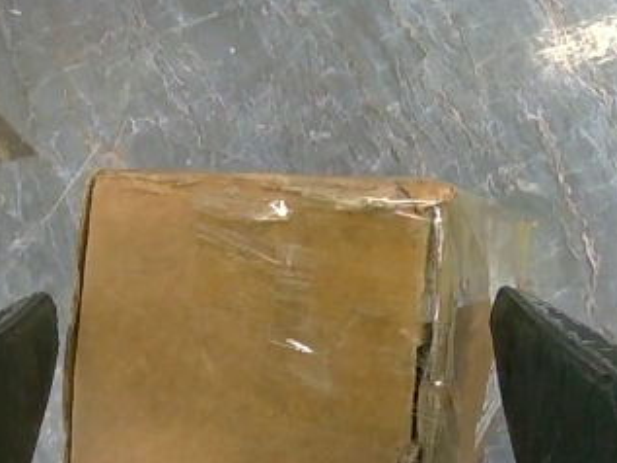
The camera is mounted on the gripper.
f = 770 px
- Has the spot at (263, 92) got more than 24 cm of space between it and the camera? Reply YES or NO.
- YES.
